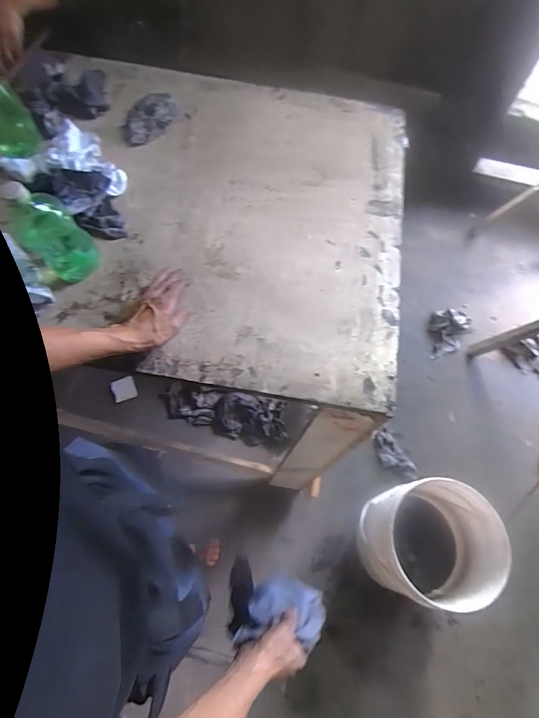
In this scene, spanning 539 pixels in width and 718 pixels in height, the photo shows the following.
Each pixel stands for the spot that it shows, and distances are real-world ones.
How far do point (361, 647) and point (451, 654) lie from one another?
0.295 meters

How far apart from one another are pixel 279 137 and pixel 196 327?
56.1 centimetres

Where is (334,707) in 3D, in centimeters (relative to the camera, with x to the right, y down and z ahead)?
(17.8, 95.6, 116.0)

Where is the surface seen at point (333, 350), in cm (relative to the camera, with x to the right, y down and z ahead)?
(11.1, -1.5, 72.9)

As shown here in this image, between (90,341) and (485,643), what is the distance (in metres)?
1.464

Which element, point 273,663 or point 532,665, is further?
point 532,665

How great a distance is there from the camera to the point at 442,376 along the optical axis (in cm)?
165.8

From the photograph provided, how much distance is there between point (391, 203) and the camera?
0.899 m

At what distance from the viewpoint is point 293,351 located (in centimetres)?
72.5

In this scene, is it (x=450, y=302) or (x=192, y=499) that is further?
(x=450, y=302)

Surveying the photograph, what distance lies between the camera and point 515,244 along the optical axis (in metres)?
1.914

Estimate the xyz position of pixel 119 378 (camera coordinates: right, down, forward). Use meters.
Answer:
(-0.538, 0.070, 1.505)

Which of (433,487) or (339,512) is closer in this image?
(433,487)

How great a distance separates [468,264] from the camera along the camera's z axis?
1902 mm

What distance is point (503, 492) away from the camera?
1367 millimetres

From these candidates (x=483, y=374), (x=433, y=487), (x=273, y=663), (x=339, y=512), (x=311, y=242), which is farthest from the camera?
(x=483, y=374)

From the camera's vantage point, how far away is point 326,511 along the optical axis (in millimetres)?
1403

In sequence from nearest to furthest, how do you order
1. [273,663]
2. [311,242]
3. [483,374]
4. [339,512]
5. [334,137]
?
[273,663]
[311,242]
[334,137]
[339,512]
[483,374]

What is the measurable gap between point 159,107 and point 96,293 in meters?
0.534

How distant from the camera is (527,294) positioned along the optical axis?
181.4cm

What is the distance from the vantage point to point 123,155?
91.6 cm

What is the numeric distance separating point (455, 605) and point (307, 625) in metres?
0.613

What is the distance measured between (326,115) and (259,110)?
0.167m
